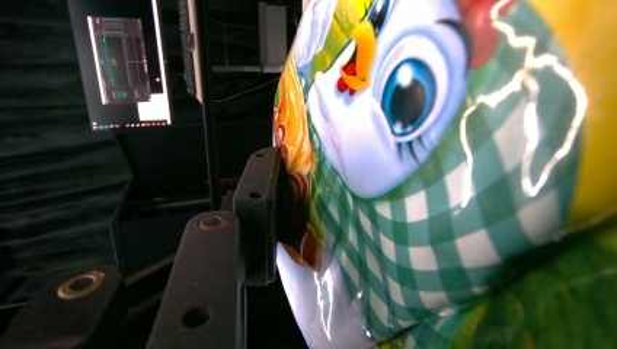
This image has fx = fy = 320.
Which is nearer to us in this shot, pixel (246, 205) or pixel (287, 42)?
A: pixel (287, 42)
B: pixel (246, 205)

B

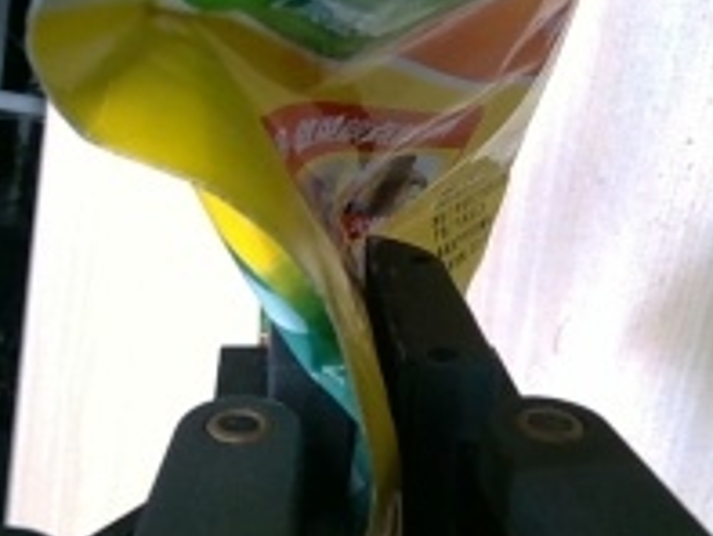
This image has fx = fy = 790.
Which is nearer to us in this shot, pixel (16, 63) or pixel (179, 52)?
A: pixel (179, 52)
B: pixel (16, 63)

A

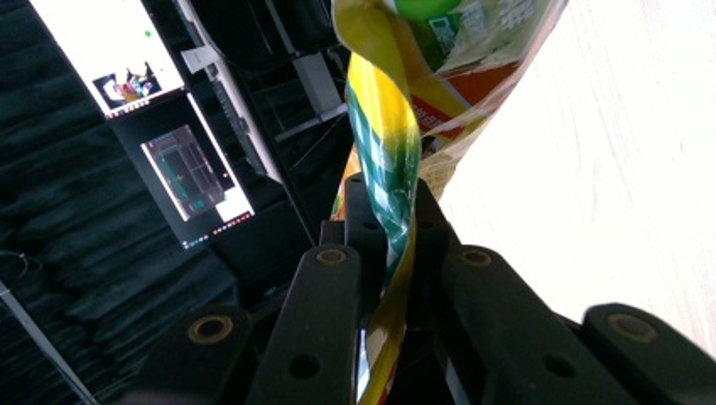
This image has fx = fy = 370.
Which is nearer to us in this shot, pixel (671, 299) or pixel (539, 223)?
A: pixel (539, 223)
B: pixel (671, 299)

B

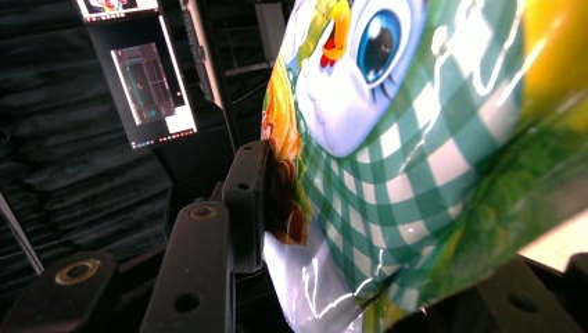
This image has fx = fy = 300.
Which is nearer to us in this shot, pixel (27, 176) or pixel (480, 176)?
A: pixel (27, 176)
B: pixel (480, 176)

B

